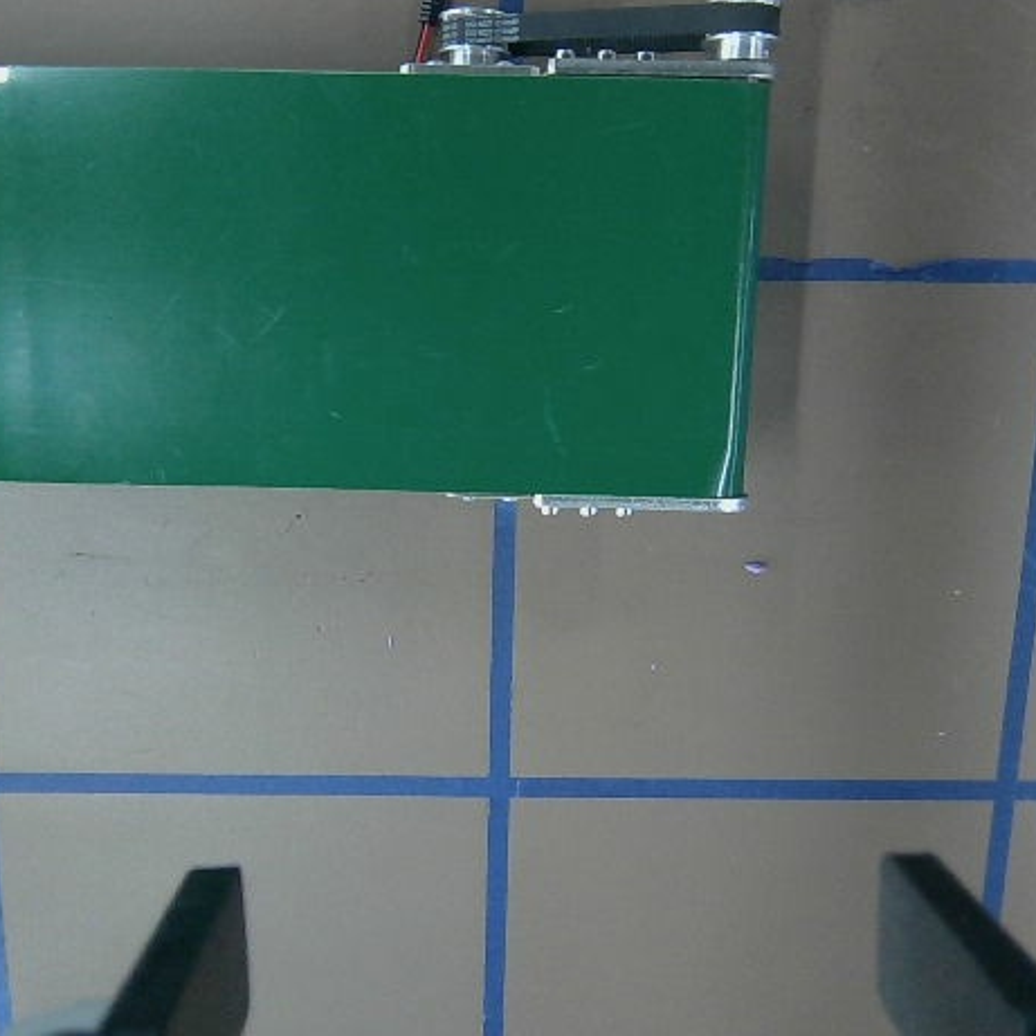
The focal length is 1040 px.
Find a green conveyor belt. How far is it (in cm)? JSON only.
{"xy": [248, 275], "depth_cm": 37.7}
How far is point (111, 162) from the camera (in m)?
0.370
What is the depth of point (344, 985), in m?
0.513
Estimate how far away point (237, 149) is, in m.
0.369
